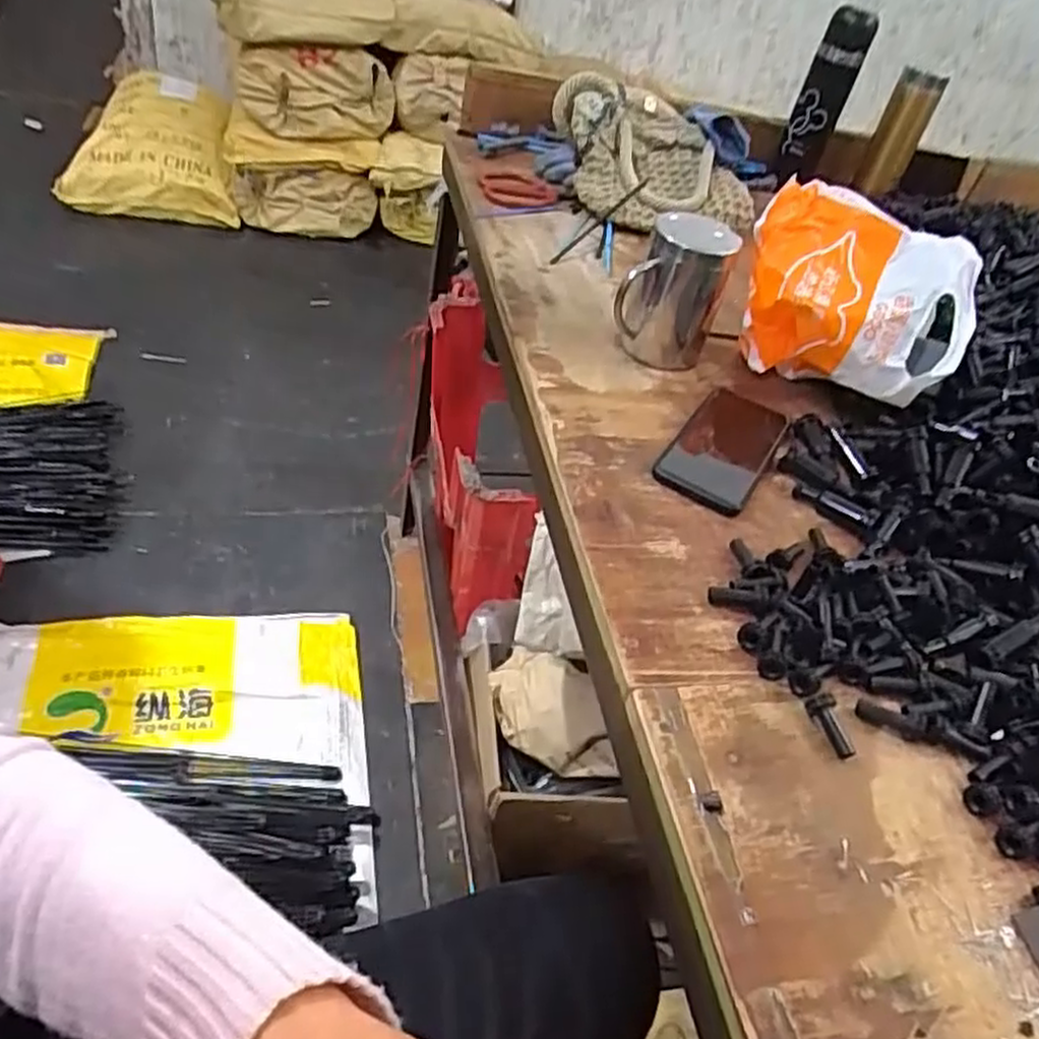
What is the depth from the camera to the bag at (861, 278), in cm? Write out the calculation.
Edges: (751, 268), (976, 322)
Physical size across the view ≈ 20.9 cm
Size in the image = sqrt((976 - 751)^2 + (322 - 268)^2) = 231 px
Focal length ≈ 800 px
Depth = focal length * physical size / size in the image = 800 * 20.9 / 231 = 72.4 cm
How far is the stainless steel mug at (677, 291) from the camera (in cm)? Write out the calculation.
Edges: (702, 215), (644, 365)
Physical size across the view ≈ 14.6 cm
Size in the image = sqrt((702 - 644)^2 + (365 - 215)^2) = 161 px
Depth = focal length * physical size / size in the image = 800 * 14.6 / 161 = 72.5 cm
